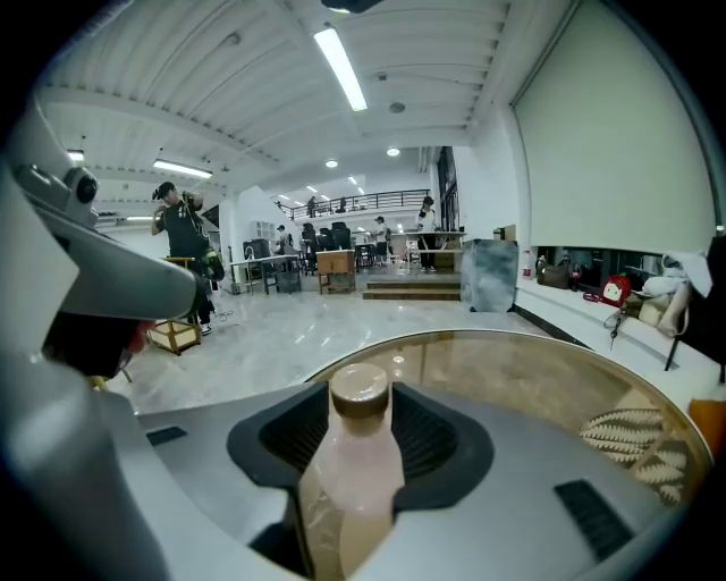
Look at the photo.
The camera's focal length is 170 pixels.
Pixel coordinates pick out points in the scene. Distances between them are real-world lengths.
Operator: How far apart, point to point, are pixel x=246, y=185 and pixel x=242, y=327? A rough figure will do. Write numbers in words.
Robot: Three hundred sixty-four centimetres.
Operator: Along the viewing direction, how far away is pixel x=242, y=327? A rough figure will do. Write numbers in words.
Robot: One hundred fifty-eight centimetres.
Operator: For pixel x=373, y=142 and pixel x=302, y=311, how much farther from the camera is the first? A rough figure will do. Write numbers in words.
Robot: Thirty-eight centimetres.
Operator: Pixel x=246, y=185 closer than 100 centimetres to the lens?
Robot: No.
